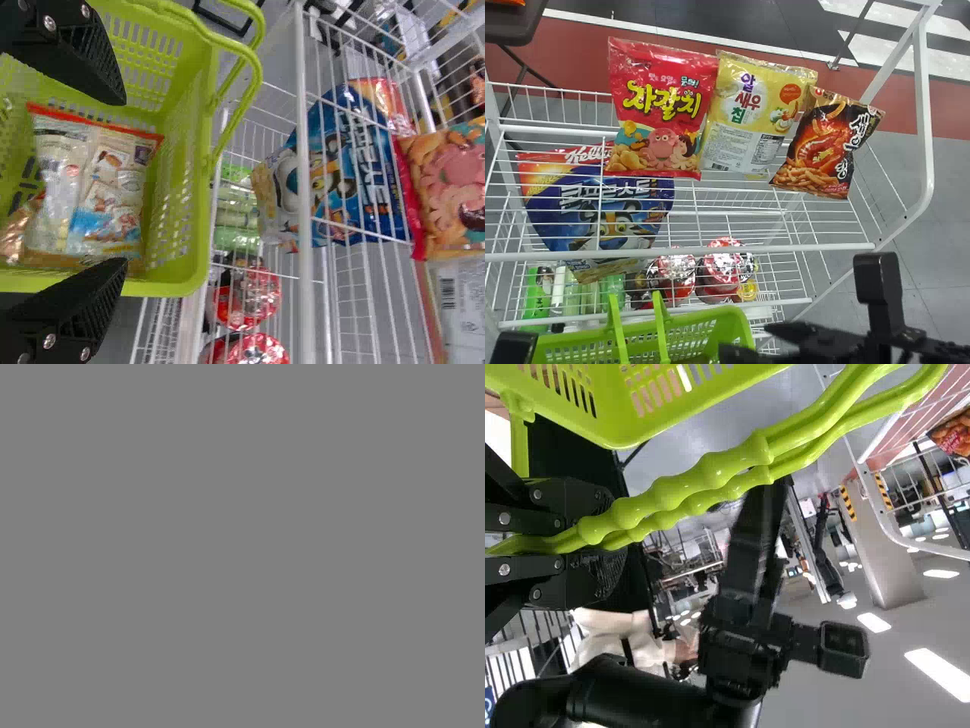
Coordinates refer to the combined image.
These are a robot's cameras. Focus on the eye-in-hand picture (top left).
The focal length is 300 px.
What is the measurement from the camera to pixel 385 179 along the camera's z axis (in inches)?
16.63

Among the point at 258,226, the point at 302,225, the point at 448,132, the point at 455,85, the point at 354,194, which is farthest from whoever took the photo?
the point at 455,85

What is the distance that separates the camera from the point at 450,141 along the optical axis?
0.334 metres

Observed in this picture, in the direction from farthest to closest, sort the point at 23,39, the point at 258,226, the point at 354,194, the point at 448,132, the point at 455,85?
the point at 455,85 > the point at 258,226 > the point at 354,194 > the point at 448,132 > the point at 23,39

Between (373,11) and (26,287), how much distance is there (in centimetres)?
372.2

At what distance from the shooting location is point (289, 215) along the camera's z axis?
1.653 feet

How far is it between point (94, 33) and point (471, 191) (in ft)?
1.149

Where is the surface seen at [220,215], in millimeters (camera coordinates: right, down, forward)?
(-66, 95, 797)

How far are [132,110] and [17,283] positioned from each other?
34.6 centimetres

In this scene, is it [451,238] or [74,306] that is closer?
[74,306]

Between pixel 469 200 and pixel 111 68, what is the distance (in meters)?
0.340

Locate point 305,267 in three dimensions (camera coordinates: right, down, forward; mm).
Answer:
(51, 75, 256)

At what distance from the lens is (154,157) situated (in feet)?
1.653

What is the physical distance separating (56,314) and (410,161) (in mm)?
383

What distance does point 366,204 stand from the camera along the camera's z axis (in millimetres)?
420

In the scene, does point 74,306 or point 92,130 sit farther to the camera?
point 92,130

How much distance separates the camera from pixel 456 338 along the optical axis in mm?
279

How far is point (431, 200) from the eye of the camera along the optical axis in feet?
1.072

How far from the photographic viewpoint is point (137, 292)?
0.868 ft

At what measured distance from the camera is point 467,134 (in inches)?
12.83

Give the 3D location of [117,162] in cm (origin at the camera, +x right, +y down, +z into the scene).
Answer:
(-19.6, -2.7, 45.5)

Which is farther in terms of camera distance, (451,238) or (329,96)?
(329,96)

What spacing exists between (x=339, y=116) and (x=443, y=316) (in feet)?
0.998
